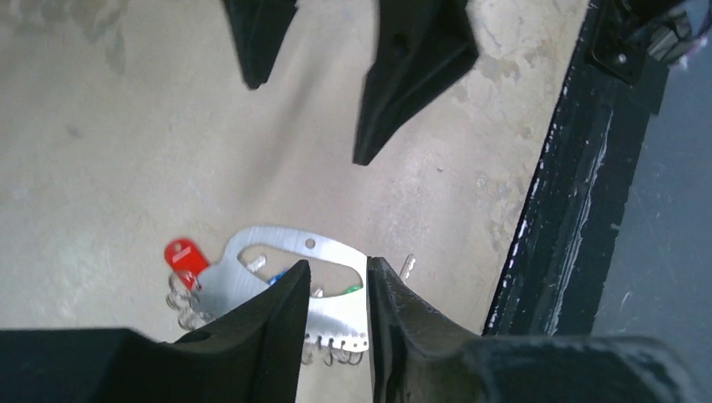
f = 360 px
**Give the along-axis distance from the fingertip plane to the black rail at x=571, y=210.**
15.9 centimetres

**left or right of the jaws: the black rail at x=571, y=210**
Right

